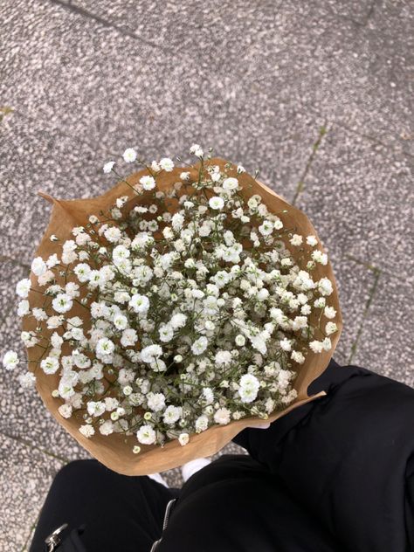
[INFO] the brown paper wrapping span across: 29 cm
